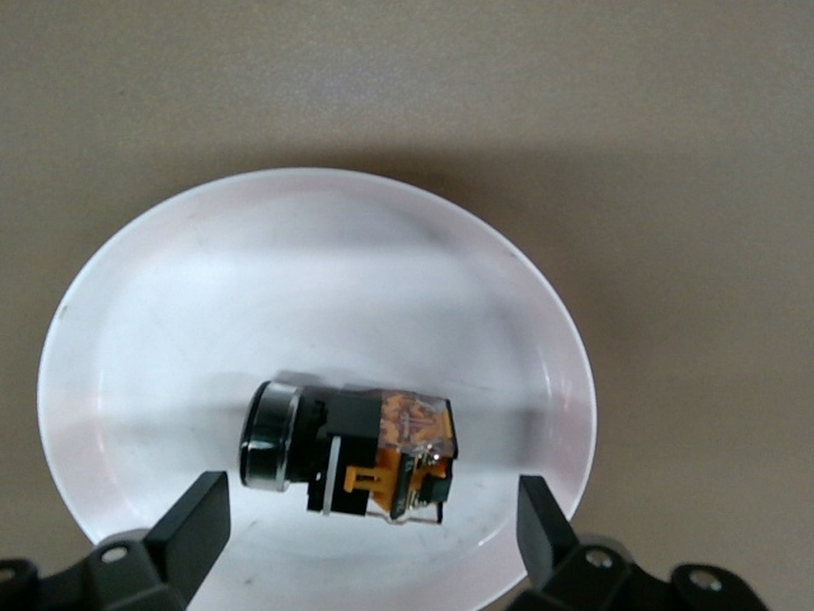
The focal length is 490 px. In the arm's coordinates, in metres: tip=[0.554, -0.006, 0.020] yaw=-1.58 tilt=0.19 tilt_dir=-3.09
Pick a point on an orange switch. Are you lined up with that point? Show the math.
Orange switch: at (350, 455)
Spot straight below the gripper: (377, 486)
Error right in the image ≈ -0.007 m
Error up in the image ≈ 0.019 m
Image right, in the arm's axes = (cos(yaw), sin(yaw)) = (cos(-1.58), sin(-1.58)) = (-0.009, -1.000)
Image up, in the arm's axes = (-sin(yaw), cos(yaw)) = (1.000, -0.009)
Move = error right · image right + error up · image up = -0.007 · (-0.009, -1.000) + 0.019 · (1.000, -0.009) = (0.019, 0.007) m
New position = tip + move = (0.554, -0.006) + (0.019, 0.007) = (0.573, 0.001) m
Length of the move = √(0.019² + 0.007²) = 0.02025 m
Lined up (within 0.02 m)? 0.02025 ≥ 0.02, so no
